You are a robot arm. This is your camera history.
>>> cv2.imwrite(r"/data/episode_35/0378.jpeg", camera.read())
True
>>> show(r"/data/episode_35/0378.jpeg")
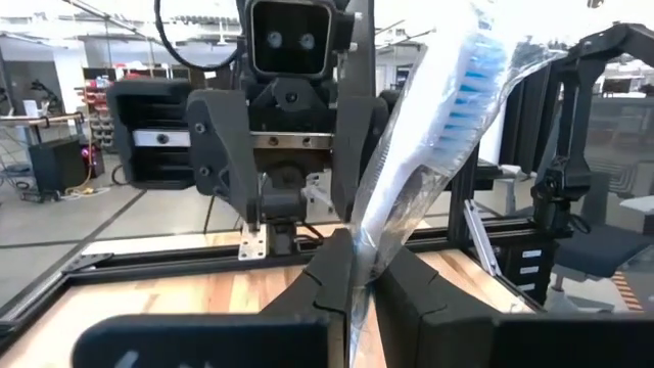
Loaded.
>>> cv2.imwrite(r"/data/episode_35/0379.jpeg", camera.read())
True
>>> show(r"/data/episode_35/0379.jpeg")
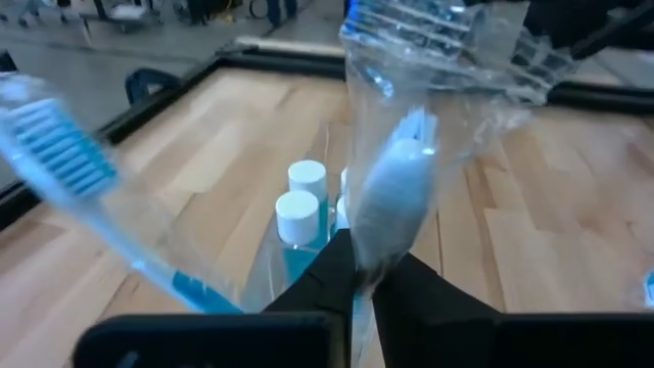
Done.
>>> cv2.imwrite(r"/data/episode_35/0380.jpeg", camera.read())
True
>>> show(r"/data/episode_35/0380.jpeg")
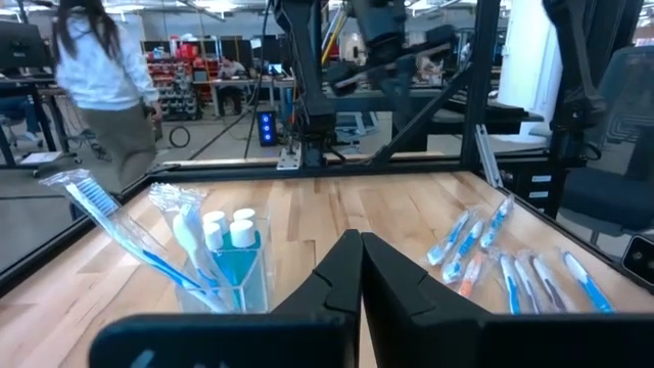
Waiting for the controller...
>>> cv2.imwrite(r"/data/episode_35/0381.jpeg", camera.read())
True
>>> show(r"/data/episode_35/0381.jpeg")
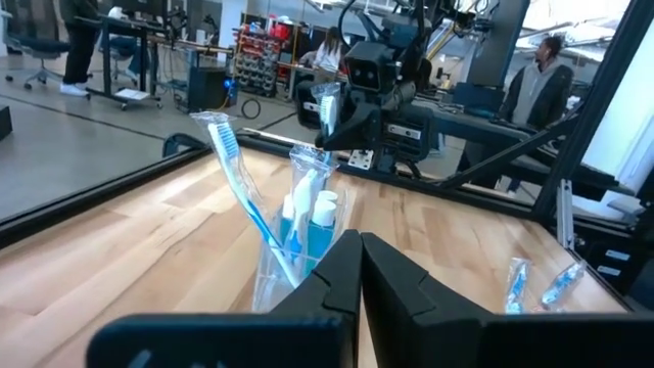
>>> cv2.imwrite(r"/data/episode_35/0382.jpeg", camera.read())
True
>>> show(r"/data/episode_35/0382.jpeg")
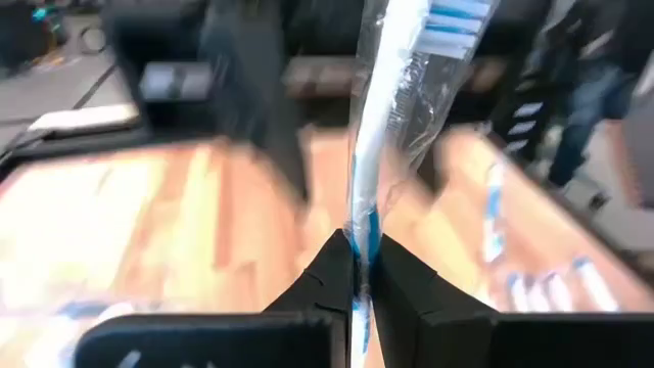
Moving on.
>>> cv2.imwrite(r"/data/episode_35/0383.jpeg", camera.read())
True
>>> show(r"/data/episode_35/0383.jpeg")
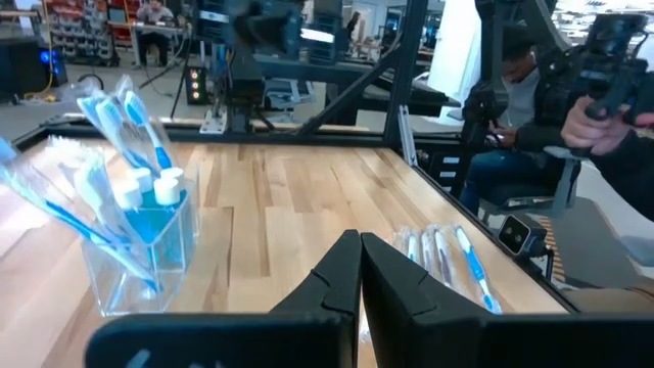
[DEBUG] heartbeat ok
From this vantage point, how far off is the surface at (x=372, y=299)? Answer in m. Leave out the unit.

0.088

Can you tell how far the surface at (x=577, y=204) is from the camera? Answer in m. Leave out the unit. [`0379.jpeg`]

0.328

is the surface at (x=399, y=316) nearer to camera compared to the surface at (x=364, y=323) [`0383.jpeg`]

yes

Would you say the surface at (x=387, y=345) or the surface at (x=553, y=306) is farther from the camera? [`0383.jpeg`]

surface at (x=553, y=306)

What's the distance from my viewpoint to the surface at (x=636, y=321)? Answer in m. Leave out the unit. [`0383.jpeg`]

0.035

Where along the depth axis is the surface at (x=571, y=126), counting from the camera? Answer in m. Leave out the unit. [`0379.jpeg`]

0.461

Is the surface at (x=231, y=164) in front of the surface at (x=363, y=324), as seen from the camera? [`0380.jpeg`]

no

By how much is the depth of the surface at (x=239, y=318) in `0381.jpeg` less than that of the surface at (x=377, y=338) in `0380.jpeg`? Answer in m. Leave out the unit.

0.046

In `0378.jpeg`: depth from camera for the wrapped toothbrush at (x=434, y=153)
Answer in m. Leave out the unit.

0.076

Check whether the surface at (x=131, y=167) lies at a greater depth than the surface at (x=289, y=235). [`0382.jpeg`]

yes

